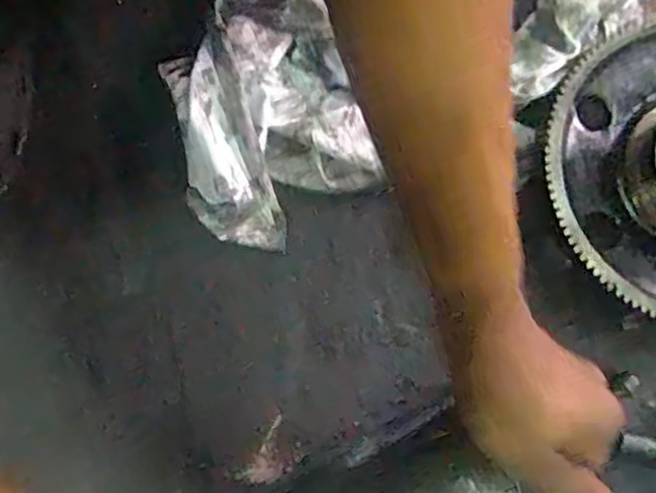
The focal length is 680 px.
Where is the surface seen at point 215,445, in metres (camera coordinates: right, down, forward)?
(-0.091, 0.160, 0.532)

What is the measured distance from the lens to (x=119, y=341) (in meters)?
0.54

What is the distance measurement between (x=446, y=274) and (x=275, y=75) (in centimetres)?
31.9

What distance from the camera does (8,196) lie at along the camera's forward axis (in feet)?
1.73

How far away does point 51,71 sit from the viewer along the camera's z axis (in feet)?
1.77

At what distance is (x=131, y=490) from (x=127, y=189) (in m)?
0.24

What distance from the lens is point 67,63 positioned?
1.786 feet

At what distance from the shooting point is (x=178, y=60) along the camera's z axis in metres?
0.56

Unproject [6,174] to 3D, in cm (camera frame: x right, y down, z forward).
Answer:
(-25.4, -5.6, 52.8)

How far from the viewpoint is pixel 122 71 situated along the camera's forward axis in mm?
558

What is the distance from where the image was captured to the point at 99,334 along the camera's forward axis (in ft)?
1.76

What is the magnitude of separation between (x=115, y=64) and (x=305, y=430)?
33.5cm

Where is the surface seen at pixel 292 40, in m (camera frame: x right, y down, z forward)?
(-0.032, -0.174, 0.586)

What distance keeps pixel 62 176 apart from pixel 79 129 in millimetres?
41

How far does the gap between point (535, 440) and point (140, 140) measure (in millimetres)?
401

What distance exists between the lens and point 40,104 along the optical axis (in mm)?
540

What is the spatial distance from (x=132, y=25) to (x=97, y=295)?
22.2 cm

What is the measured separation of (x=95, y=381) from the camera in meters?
0.52
